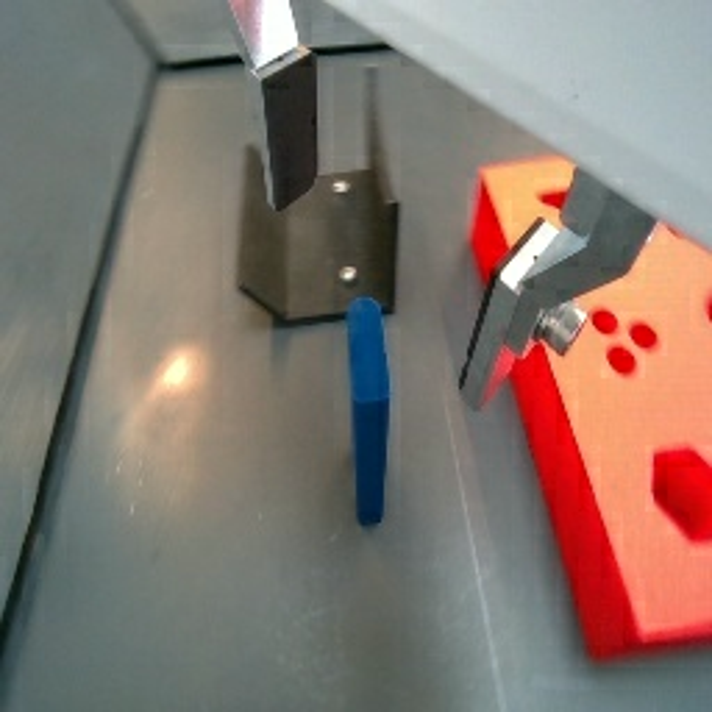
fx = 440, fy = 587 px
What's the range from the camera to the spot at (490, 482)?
10.0 in.

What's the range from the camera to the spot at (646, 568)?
7.2 in.

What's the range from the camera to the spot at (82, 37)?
16.4 in.

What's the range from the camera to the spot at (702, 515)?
8.0 in.

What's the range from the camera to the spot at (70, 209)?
13.3 in.

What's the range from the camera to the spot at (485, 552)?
9.3 in.

